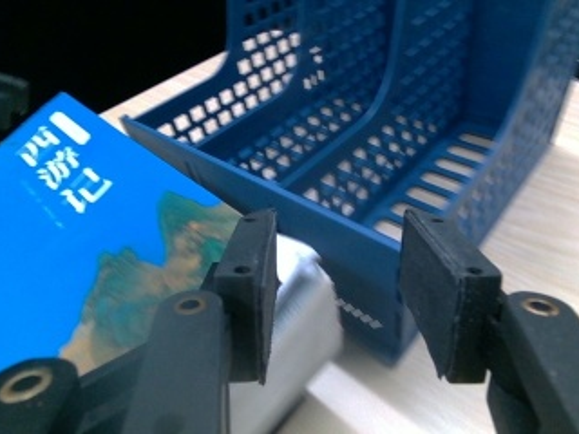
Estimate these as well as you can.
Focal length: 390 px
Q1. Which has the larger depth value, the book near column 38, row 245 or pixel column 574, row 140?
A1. pixel column 574, row 140

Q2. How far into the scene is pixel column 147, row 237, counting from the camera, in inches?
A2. roughly 7in

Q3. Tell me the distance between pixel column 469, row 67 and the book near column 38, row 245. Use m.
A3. roughly 0.35m

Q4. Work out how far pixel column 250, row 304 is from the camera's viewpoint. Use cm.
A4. roughly 7cm

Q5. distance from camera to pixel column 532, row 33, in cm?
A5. roughly 30cm

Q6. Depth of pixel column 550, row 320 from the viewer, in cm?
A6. roughly 6cm

